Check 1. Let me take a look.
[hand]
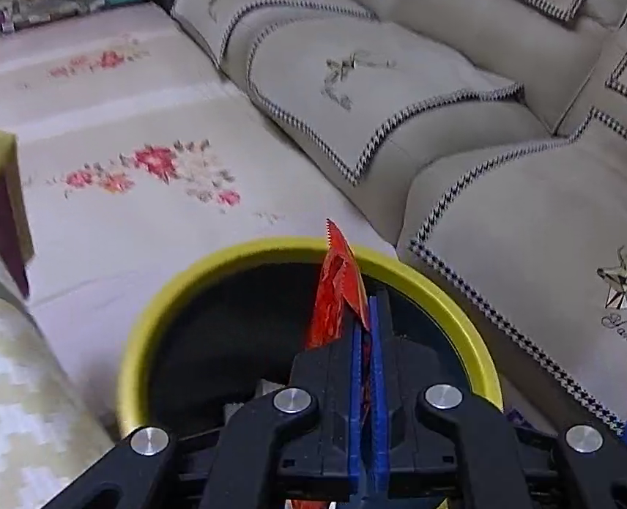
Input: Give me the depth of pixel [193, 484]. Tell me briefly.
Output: 7.0 cm from the camera.
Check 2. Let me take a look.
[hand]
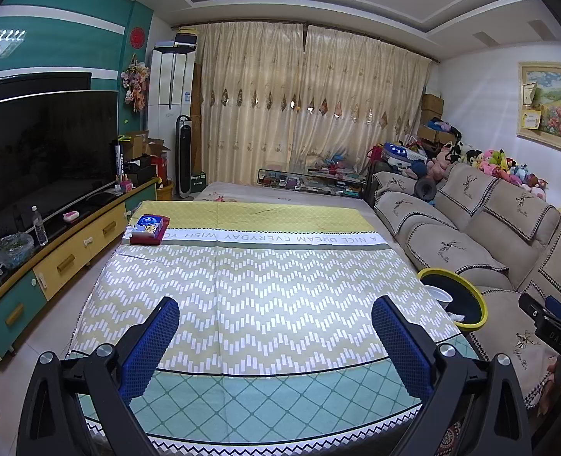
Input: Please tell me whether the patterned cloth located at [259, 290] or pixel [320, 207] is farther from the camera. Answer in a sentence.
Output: Pixel [320, 207] sits farther back.
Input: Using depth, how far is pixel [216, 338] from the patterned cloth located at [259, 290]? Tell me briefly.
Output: Around 12.1 cm, point to point.
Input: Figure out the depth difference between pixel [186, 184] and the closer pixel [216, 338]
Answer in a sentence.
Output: My estimate is 231.2 cm.
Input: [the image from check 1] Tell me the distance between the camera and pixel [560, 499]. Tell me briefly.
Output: Maybe 6.1 cm.
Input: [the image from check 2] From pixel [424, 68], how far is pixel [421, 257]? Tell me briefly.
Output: Around 278.1 cm.
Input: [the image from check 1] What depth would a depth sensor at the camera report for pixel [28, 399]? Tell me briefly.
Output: Around 18.4 cm.
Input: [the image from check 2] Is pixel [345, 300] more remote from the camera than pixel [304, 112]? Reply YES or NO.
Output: NO
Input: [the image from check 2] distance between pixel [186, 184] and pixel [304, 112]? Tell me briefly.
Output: Approximately 173.3 cm.
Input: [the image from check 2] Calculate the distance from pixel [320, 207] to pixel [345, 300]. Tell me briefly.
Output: About 34.9 cm, straight-line.
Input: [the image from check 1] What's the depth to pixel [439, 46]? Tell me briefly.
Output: Around 126.8 cm.
